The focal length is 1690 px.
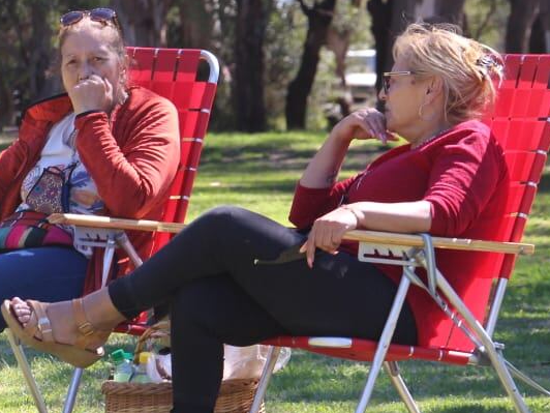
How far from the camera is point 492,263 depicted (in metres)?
4.90

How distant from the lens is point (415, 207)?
4.41 m

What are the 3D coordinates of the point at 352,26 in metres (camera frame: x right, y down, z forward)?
(1.82, -4.25, 40.29)

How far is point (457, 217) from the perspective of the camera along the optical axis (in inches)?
177

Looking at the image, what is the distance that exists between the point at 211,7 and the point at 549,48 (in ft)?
26.0

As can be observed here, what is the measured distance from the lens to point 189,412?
4413 mm

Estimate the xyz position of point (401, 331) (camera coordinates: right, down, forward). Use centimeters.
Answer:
(34, 34, 456)

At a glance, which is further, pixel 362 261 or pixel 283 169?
pixel 283 169

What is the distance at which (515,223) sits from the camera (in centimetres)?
489

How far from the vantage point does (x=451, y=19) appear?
2125 centimetres

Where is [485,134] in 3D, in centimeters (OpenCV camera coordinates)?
(58, -20, 467)

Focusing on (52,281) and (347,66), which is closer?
(52,281)

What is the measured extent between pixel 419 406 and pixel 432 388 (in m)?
0.34

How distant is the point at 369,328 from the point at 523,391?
6.57 feet

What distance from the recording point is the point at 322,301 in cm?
444

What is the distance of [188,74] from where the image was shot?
555 centimetres

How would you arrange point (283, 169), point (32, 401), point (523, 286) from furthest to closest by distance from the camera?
point (283, 169), point (523, 286), point (32, 401)

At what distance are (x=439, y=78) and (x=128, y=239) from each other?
39.6 inches

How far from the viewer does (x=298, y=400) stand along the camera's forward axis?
6133 millimetres

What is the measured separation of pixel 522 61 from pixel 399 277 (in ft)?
3.09

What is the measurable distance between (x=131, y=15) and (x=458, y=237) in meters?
17.9

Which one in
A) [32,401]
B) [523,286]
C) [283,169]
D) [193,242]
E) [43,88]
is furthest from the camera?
[43,88]
